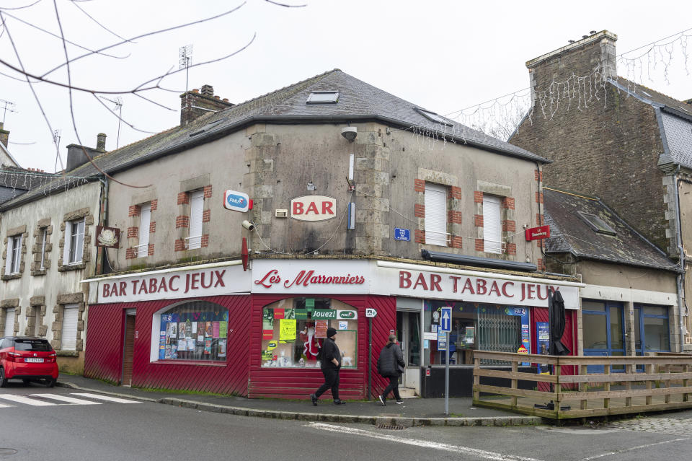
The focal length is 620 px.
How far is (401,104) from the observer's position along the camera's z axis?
56.6ft

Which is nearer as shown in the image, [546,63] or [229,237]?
[229,237]

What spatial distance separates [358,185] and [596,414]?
6.77 metres

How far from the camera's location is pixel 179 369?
611 inches

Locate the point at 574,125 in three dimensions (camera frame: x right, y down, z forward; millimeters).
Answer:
(8569, -3914, 23125)

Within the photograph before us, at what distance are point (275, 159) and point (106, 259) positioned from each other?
24.7ft

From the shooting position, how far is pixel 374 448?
8164mm

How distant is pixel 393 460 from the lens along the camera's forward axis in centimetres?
729

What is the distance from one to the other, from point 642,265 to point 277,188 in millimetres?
11526

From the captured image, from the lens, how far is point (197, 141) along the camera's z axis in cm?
1614

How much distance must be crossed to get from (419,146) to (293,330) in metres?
5.42

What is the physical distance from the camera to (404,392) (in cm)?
1420

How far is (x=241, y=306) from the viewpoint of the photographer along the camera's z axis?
14.2 metres

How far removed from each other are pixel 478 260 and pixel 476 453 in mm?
8051

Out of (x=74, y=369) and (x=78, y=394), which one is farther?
(x=74, y=369)

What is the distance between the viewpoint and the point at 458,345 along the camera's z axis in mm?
15266

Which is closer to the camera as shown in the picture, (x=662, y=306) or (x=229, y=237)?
(x=229, y=237)

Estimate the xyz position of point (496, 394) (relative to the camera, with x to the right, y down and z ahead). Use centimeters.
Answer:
(384, 420, 1577)

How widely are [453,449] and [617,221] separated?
626 inches

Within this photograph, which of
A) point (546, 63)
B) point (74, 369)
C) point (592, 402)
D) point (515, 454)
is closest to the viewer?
point (515, 454)

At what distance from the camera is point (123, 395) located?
577 inches

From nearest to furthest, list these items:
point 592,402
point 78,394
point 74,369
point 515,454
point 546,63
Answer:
point 515,454 → point 592,402 → point 78,394 → point 74,369 → point 546,63

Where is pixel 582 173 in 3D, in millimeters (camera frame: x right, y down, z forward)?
(8804, -2124, 23031)
